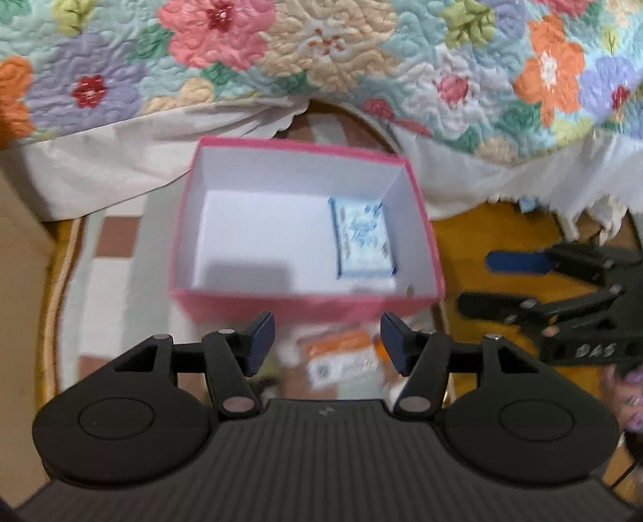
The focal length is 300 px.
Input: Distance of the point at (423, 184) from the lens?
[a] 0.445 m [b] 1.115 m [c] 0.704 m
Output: [a]
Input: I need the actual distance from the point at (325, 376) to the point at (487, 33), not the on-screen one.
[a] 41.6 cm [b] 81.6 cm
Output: [a]
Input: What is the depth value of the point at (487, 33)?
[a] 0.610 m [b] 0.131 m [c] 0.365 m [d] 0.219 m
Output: [d]
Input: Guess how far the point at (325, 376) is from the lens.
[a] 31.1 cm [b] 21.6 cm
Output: [a]
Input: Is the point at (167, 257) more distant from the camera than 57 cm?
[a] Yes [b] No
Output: [b]
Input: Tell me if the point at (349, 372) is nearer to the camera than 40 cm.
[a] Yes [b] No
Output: [a]
